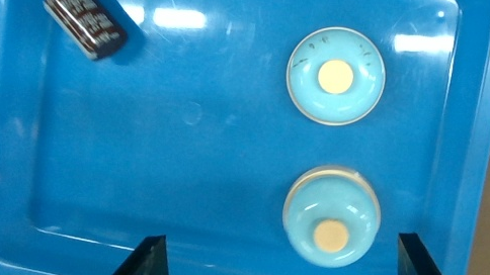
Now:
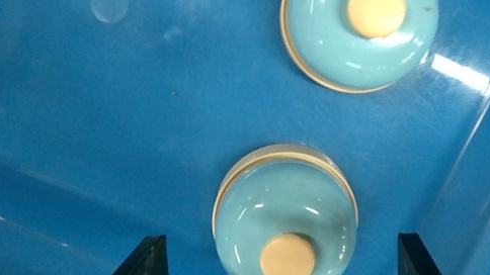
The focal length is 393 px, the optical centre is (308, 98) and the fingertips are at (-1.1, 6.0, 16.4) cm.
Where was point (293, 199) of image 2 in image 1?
[326, 199]
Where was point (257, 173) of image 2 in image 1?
[303, 189]
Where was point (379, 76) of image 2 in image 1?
[360, 108]
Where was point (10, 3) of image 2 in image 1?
[139, 130]
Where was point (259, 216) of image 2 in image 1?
[309, 214]
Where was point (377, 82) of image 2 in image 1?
[361, 112]
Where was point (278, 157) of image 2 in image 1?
[314, 176]
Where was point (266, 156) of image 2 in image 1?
[307, 177]
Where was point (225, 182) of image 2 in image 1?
[286, 200]
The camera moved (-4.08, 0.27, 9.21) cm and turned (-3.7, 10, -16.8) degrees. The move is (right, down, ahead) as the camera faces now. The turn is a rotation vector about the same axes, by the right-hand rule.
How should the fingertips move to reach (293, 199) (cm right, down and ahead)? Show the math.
Same point in image 1: (326, 199)
Lens distortion: small
Corrected for the turn = (326, 199) rotated by (3.7, -10, 16.8) degrees = (232, 165)
Shift in x = 232 − 293 = -61 px
Pixels from centre = 232 − 308 = -76 px
Depth = (focal length × move right − pixels from centre × move ahead) / shift = (393 × (-4.08) − (-76) × 9.21) / (-61) = (-1603.44 − (-699.96)) / (-61) = -903.48 / (-61) = 14.8 cm
Right of the camera = (x − centre x) × depth / focal length = (293 − 308) × 14.8 / 393 = -0.6 cm
Down from the camera = (y − centre y) × depth / focal length = (199 − 98) × 14.8 / 393 = 3.8 cm
Offset = (right, down, depth) − fingertips = (-0.6, 3.8, 14.8) − (-1.1, 6.0, 16.4) = (0.5, -2.2, -1.6) cm
Between the fingers? no
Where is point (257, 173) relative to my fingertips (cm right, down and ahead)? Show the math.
Same point in image 1: (303, 189)
Lens distortion: small
Corrected for the turn = (303, 189) rotated by (3.7, -10, 16.8) degrees = (212, 149)
Shift in x = 212 − 257 = -45 px
Pixels from centre = 212 − 308 = -96 px
Depth = (focal length × move right − pixels from centre × move ahead) / shift = (393 × (-4.08) − (-96) × 9.21) / (-45) = (-1603.44 − (-884.16)) / (-45) = -719.28 / (-45) = 16.0 cm
Right of the camera = (x − centre x) × depth / focal length = (257 − 308) × 16.0 / 393 = -2.1 cm
Down from the camera = (y − centre y) × depth / focal length = (173 − 98) × 16.0 / 393 = 3.1 cm
Offset = (right, down, depth) − fingertips = (-2.1, 3.1, 16.0) − (-1.1, 6.0, 16.4) = (-1.0, -2.9, -0.4) cm
Between the fingers? no
